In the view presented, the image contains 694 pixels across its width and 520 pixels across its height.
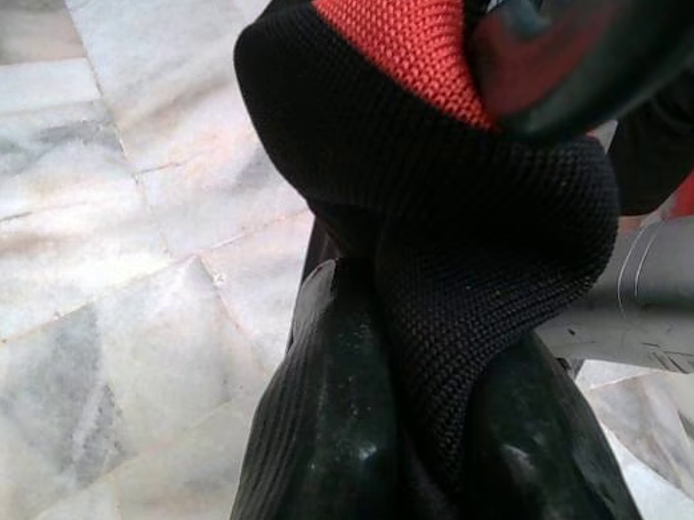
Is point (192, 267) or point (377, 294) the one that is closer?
point (377, 294)

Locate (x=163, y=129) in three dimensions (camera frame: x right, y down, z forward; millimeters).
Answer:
(-338, -241, 993)

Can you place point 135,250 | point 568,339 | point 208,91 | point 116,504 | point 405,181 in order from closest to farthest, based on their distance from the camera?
1. point 405,181
2. point 568,339
3. point 116,504
4. point 135,250
5. point 208,91

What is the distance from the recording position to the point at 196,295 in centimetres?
87.7

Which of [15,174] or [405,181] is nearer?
[405,181]

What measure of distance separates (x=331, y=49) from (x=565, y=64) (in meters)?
0.03

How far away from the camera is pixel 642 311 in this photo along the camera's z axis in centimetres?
32.9

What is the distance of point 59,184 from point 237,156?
0.30 metres

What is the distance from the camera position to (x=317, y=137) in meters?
0.06

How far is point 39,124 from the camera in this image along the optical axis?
966 mm

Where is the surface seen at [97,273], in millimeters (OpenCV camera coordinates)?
(-397, 21, 869)

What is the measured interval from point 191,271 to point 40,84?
48.1cm

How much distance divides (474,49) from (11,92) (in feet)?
3.80

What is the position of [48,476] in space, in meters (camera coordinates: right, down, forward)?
(-0.406, 0.296, 0.749)

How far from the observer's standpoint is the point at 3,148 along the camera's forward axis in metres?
0.94

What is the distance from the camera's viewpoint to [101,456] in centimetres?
76.8

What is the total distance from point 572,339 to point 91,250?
764 millimetres

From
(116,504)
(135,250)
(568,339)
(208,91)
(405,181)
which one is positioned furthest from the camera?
(208,91)

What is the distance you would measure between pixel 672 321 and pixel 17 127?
1.05 m

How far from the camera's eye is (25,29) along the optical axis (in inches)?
41.39

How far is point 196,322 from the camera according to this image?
0.86 meters

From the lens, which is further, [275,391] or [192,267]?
[192,267]

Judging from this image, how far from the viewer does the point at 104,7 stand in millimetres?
1100
